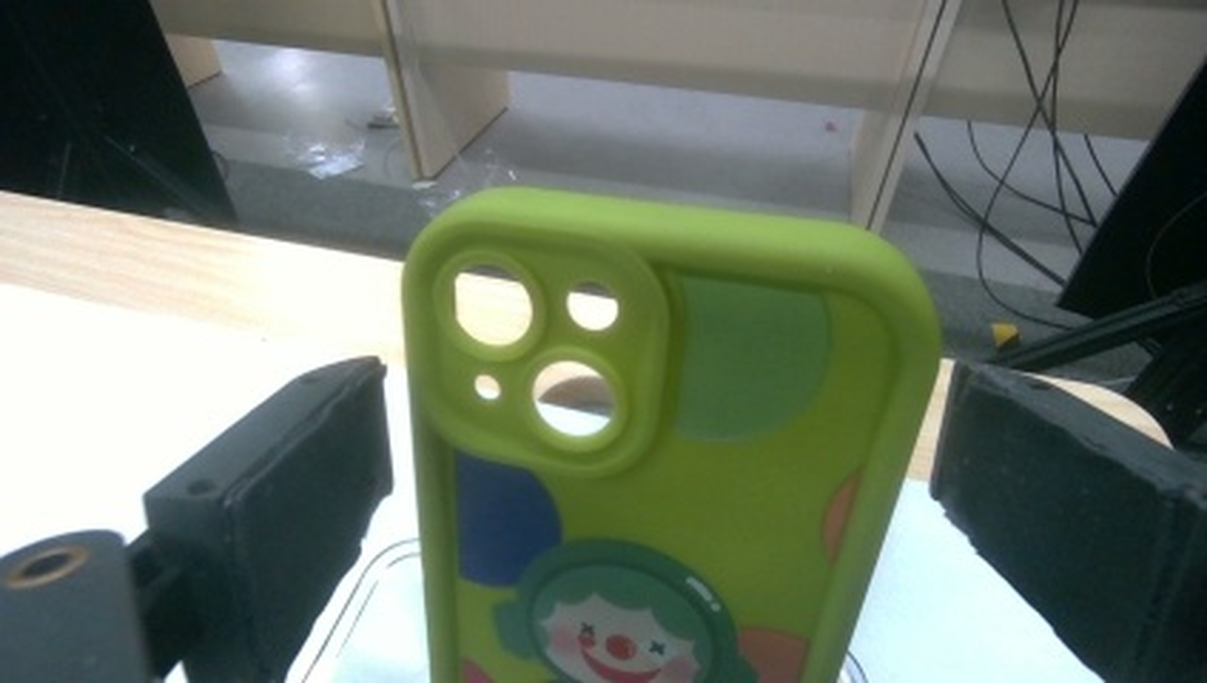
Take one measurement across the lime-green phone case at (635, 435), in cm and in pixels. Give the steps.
Real span ≈ 7.1 cm
Edge pixels: (414, 435), (915, 435)
Span in the image = 915 − 414 = 501 px
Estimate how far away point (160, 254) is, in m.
0.371
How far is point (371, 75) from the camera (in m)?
2.250
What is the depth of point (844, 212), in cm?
165.9
